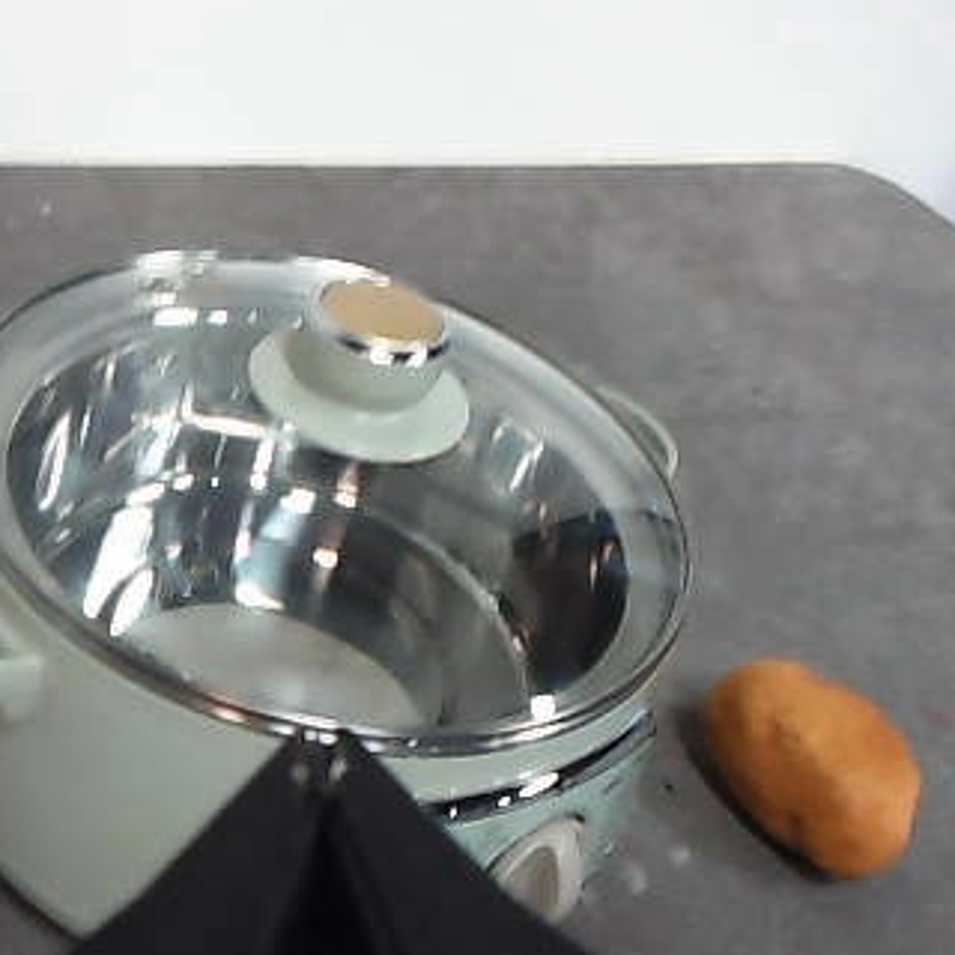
In pixel coordinates with the origin at the top-left and y increasing downward, which has the larger y value: the potato or the lid?
Answer: the potato
Which way could the potato slide in the image and risk hitting the lid, right or left?
Answer: left
Counting pixel rows from the top of the image, which of the potato or the lid has the lower row index?
Answer: the lid
If the column index for the lid were accidentally copied from the potato, would it be too large or too small, with columns numbered left to right?
Answer: too large
If the potato were set centered on the lid, would some of the lid still show around it when seen from above?
Answer: yes
Which would you need a smaller bag to carry, the potato or the lid?
Answer: the potato
